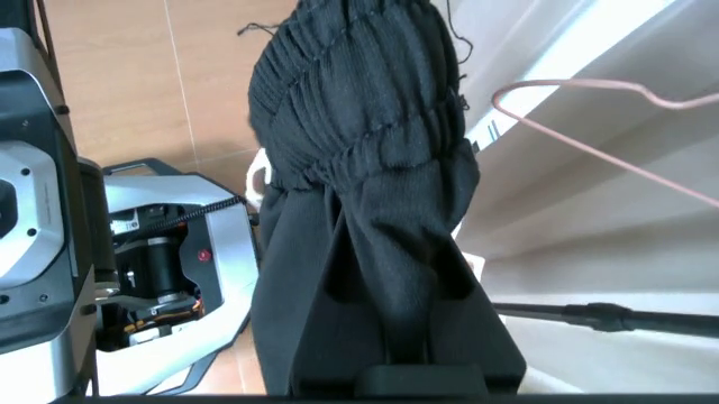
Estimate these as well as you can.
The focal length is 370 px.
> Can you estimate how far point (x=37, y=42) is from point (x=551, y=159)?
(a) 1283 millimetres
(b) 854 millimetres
(b) 854 millimetres
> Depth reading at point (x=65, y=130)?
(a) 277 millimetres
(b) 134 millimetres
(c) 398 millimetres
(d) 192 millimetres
(c) 398 millimetres
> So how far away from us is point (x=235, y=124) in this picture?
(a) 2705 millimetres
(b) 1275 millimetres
(b) 1275 millimetres
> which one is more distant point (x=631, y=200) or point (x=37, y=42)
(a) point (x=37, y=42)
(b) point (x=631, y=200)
(b) point (x=631, y=200)
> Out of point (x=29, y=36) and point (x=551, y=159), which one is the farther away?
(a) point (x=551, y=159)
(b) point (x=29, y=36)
(a) point (x=551, y=159)
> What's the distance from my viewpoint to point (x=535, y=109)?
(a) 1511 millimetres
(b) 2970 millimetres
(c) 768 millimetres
(c) 768 millimetres
